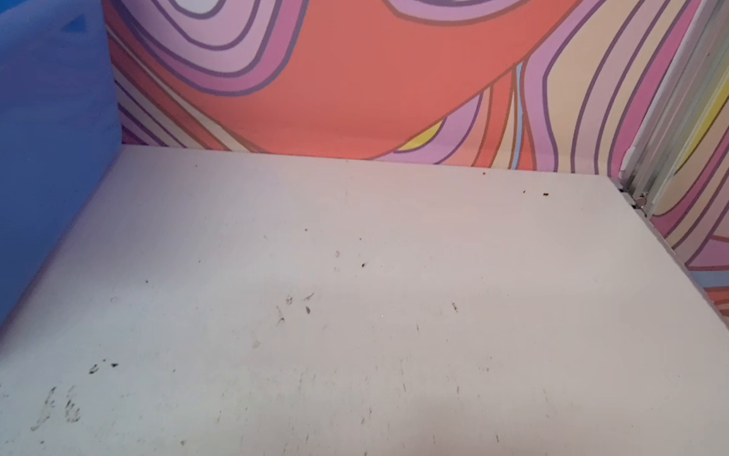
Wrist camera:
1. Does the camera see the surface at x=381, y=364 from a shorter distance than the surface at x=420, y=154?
yes
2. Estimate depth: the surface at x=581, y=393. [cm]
23.4 cm
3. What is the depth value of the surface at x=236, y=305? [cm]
27.9 cm
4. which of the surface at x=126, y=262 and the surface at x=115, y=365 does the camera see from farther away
the surface at x=126, y=262
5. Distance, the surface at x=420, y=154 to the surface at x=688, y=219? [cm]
27.9 cm
